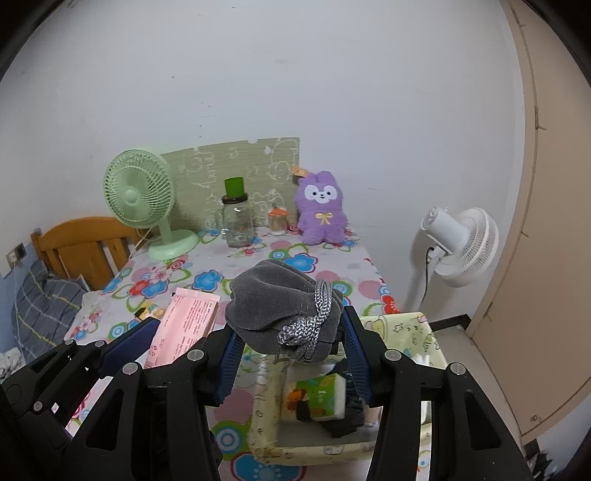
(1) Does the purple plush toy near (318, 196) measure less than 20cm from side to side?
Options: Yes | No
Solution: Yes
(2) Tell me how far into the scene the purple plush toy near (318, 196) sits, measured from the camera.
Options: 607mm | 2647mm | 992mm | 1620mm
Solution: 607mm
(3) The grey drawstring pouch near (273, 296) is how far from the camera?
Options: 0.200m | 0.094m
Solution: 0.094m
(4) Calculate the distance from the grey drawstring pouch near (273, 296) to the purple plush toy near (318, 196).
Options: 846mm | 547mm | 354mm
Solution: 547mm
